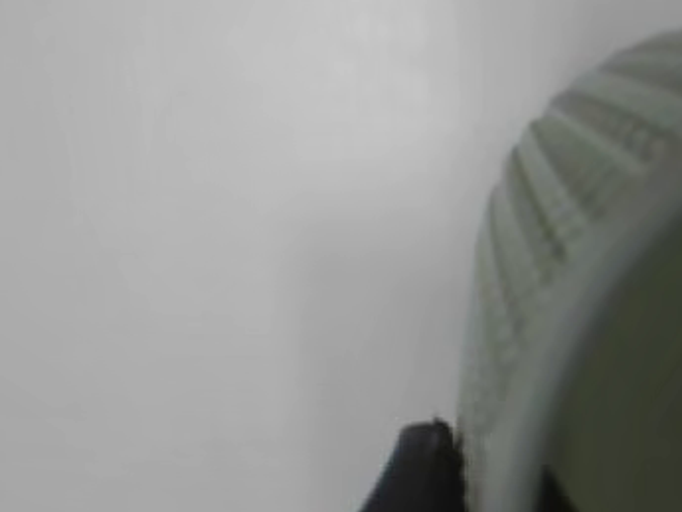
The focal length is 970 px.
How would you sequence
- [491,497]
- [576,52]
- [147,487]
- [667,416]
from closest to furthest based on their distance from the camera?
[491,497] < [667,416] < [576,52] < [147,487]

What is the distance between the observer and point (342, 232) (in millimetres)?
217

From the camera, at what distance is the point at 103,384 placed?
232mm

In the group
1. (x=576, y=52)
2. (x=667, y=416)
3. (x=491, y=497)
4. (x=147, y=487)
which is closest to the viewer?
(x=491, y=497)

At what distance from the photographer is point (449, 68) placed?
20.6 centimetres

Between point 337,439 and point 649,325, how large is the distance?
9.2cm

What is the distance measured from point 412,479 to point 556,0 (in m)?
0.13

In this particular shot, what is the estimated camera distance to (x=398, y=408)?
0.23 metres

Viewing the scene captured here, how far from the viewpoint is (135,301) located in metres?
0.23

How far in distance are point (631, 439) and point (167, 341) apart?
0.360ft

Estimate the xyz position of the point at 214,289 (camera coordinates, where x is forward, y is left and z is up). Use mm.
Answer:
(224, 28, -8)

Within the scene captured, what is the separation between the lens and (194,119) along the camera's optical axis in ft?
0.70

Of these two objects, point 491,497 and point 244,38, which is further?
point 244,38

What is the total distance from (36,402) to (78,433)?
12 mm

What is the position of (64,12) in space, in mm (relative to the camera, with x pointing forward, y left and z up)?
(210, 57, 51)

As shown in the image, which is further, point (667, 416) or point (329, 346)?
point (329, 346)

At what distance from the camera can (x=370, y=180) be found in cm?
21.4

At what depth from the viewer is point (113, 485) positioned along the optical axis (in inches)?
9.41

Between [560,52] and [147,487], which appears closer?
[560,52]

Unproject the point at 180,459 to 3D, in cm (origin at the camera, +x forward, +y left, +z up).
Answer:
(23.6, 3.7, -4.8)

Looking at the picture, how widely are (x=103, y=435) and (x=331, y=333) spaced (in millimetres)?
59

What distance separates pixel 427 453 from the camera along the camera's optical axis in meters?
0.11
